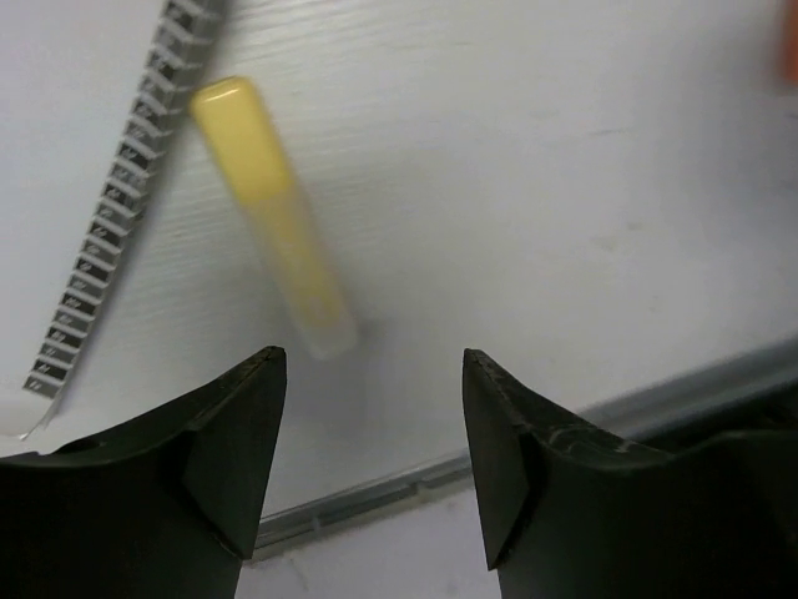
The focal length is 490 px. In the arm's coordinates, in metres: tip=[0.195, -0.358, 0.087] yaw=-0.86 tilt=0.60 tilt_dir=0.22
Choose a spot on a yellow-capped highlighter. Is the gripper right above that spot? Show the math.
Yellow-capped highlighter: at (228, 111)
Going straight down, the gripper lands at: (328, 287)
Offset right in the image ~ -0.033 m
Offset up in the image ~ 0.071 m
Image right, in the arm's axes = (cos(yaw), sin(yaw)) = (cos(-0.86), sin(-0.86)) = (0.652, -0.758)
Image up, in the arm's axes = (-sin(yaw), cos(yaw)) = (0.758, 0.652)
Move = offset right * image right + offset up * image up = -0.033 * (0.652, -0.758) + 0.071 * (0.758, 0.652) = (0.032, 0.071) m
New position = tip + move = (0.195, -0.358) + (0.032, 0.071) = (0.227, -0.287) m
Length of the move = sqrt(0.032**2 + 0.071**2) = 0.078 m
Lined up (within 0.02 m)? 0.078 >= 0.02, so no
